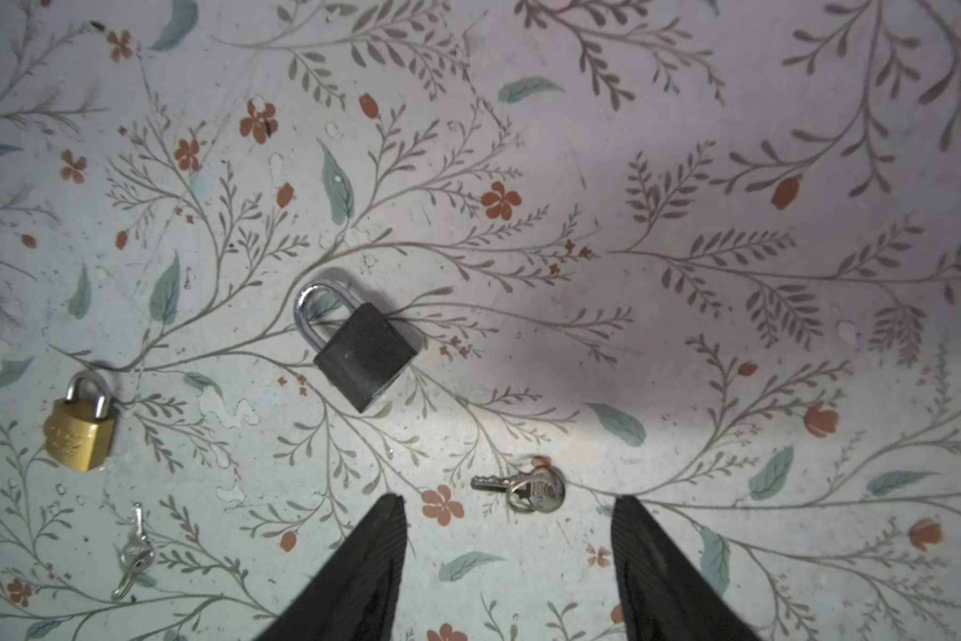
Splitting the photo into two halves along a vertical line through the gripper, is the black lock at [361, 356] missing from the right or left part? right
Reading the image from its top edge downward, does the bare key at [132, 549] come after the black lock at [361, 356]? yes
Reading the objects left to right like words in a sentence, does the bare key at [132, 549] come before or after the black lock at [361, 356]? before
